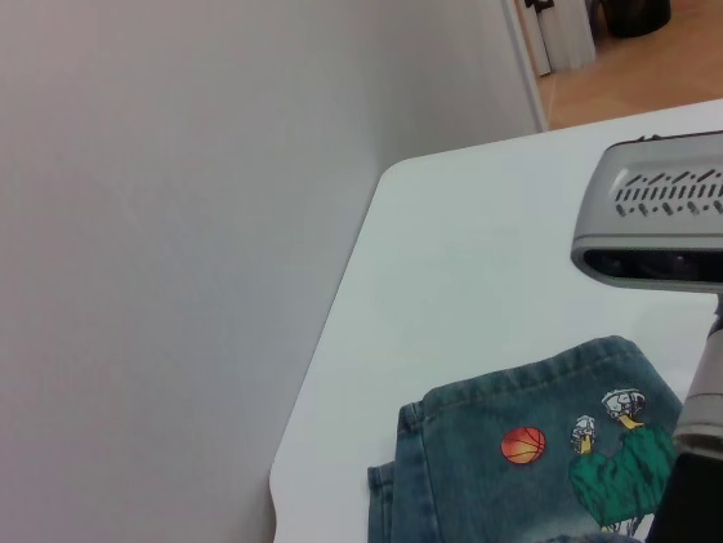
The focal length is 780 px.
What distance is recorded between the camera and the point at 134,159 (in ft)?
1.474

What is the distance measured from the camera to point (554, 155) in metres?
0.691

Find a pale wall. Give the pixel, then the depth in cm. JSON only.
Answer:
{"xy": [138, 226], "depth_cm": 44.7}

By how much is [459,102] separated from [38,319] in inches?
30.39

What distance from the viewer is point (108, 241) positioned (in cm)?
42.3

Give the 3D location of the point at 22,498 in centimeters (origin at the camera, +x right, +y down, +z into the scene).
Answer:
(-15.4, 10.3, 35.6)

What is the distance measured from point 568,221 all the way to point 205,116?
291mm

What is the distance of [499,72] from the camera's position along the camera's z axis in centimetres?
125.7

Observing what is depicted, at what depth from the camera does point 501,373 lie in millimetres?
523

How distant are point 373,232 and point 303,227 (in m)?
0.099

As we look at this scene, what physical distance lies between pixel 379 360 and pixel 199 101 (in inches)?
8.91

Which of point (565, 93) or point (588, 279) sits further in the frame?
point (565, 93)

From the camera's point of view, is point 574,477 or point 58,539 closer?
point 58,539

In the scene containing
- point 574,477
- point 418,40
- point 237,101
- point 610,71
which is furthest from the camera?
point 610,71

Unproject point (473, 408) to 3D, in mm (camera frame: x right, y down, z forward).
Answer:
(72, 89, 509)

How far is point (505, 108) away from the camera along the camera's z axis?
50.14 inches

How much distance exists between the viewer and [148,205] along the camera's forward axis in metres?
0.457

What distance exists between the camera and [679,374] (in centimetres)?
48.4
